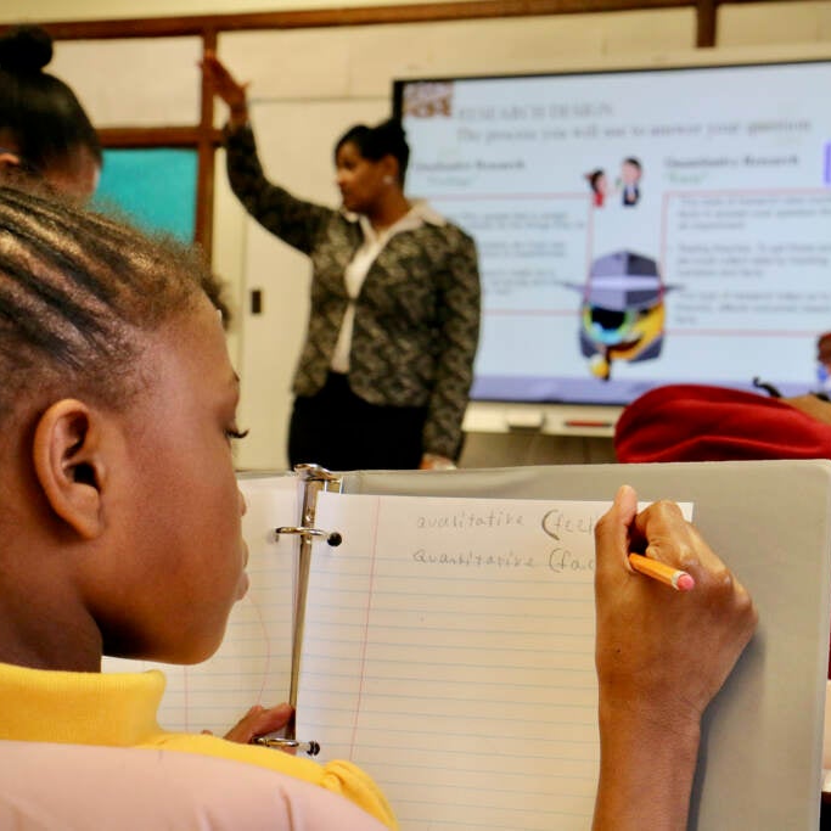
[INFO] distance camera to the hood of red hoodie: 267cm
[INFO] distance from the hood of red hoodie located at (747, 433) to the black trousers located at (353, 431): 179cm
